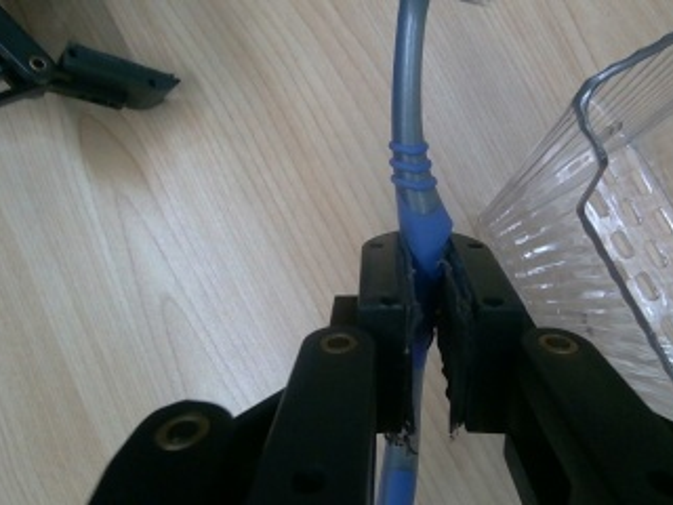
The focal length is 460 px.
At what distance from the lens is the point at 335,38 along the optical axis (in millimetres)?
205

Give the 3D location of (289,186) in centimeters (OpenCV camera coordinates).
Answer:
(-2.0, -2.8, 19.9)

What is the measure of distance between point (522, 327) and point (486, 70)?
160mm

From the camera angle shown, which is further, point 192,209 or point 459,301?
point 192,209

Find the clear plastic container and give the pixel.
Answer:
(655, 211)

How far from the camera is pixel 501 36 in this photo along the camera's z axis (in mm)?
200

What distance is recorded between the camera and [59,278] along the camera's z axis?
0.200 meters

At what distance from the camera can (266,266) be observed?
19.5 cm

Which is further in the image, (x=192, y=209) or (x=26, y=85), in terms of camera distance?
(x=192, y=209)

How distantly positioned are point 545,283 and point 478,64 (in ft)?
0.350

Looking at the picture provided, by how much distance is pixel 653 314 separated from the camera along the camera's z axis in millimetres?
179

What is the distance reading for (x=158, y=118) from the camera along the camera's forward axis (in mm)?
206

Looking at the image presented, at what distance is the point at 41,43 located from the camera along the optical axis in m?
0.214

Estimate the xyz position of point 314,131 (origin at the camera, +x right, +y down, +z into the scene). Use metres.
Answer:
(-0.009, -0.053, 0.201)

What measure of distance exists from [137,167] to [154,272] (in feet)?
0.153

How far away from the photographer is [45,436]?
0.192 metres

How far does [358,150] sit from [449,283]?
0.121m

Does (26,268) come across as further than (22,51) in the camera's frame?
Yes

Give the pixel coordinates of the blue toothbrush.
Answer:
[415,190]
